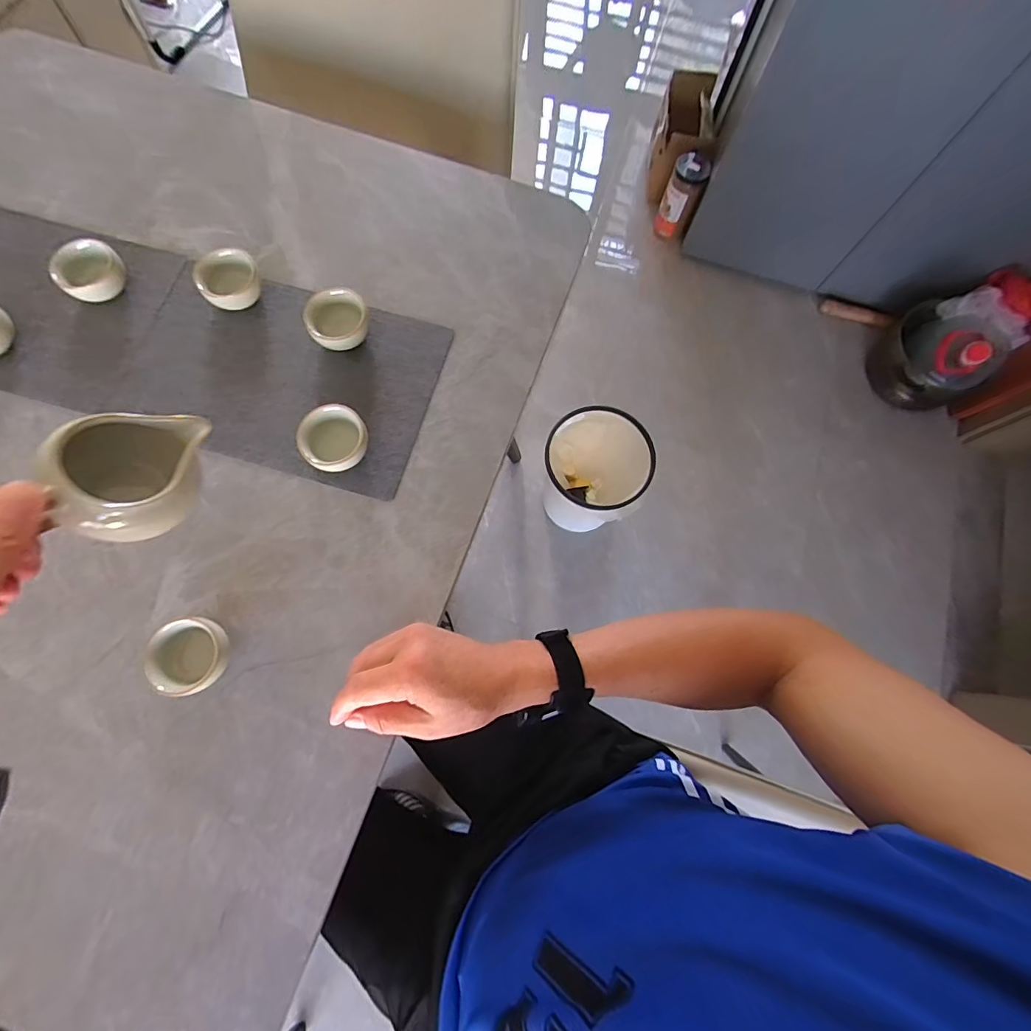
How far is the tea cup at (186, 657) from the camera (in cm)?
39.1
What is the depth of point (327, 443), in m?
0.42
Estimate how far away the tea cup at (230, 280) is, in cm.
47.9
